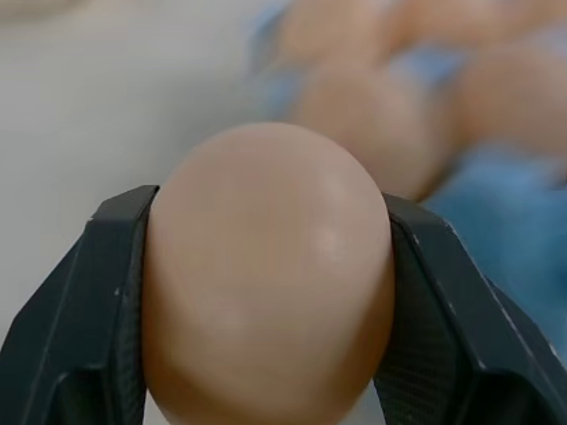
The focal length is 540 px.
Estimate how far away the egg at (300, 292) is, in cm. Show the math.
True size ≈ 3.5 cm
Opposite edges: (143, 292), (393, 292)
Size in pixels = 393 - 143 = 250 px
Distance = focal length * true size / size in pixels = 540 * 3.5 / 250 = 7.6 cm
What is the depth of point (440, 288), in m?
0.066
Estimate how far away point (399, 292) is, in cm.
7.5
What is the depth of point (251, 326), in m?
0.070
